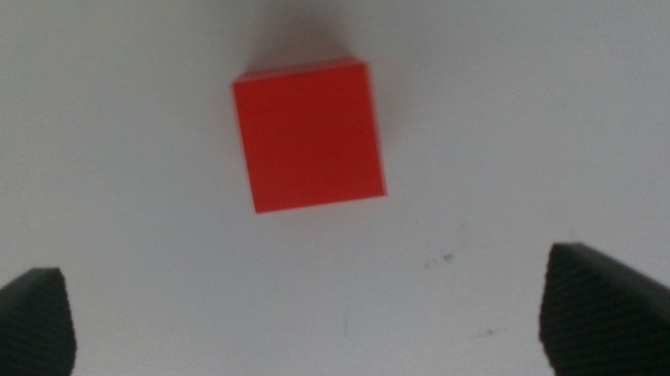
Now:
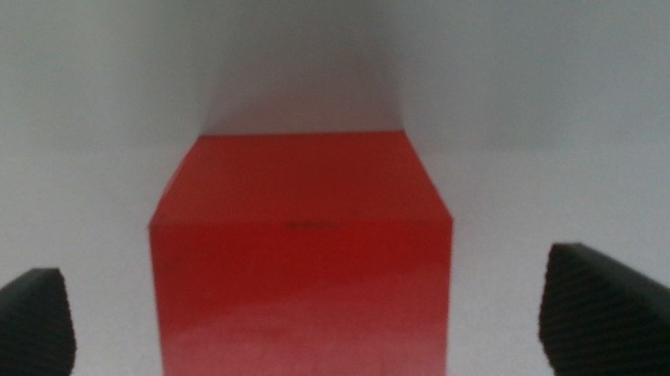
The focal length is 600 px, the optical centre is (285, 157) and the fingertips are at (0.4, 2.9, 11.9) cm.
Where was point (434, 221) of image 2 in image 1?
[357, 66]
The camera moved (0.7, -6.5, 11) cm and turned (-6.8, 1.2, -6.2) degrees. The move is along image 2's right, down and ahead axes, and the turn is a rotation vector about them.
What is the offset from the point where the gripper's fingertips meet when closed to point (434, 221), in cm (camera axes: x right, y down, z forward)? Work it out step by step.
Same point in image 1: (357, 66)
Lens distortion: small
With the camera's turn undone = (357, 66) rotated by (6.8, -1.2, 6.2) degrees = (359, 0)
Parallax in y = 0 − 221 = -221 px
Pixels from centre = 0 − 157 = -157 px
Depth = (focal length × move down − pixels from centre × move ahead) / parallax = (600 × (-6.5) − (-157) × 11) / (-221) = (-3900 − (-1727)) / (-221) = -2173 / (-221) = 9.8 cm
Right of the camera = (x − centre x) × depth / focal length = (434 − 285) × 9.8 / 600 = 2.4 cm
Down from the camera = (y − centre y) × depth / focal length = (221 − 157) × 9.8 / 600 = 1.0 cm
From the fingertips = (right, down, depth) − fingertips = (2.4, 1.0, 9.8) − (0.4, 2.9, 11.9) = (2.0, -1.9, -2.1) cm
Would the fingertips close on that exact spot? no
